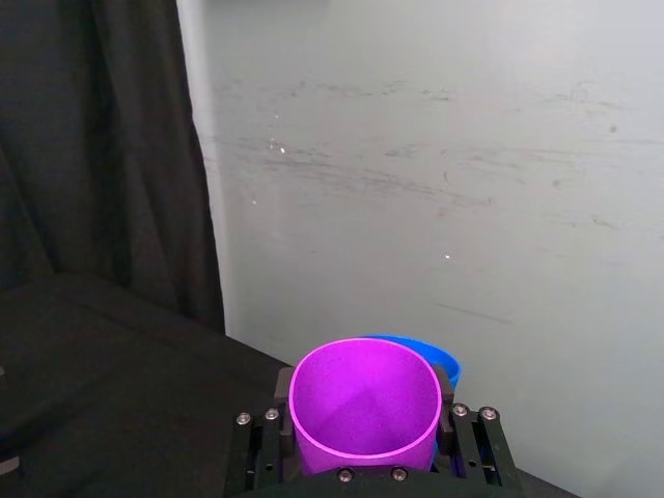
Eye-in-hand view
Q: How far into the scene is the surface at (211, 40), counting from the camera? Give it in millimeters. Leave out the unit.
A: 745
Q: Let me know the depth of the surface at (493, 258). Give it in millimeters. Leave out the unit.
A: 604
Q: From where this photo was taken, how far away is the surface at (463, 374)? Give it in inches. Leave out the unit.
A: 28.0
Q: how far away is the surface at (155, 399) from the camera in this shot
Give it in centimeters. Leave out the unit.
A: 44.1
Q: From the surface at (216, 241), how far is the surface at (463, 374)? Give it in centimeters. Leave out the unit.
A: 57.7
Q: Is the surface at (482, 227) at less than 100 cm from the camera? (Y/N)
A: Y
